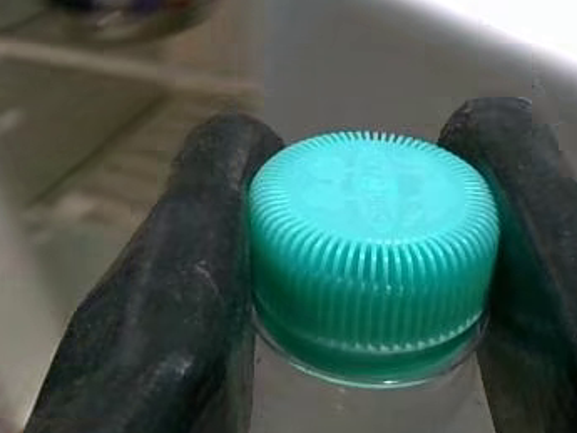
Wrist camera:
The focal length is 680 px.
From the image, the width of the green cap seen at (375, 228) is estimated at 2.6 cm.
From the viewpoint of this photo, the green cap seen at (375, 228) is 7.1 cm away.
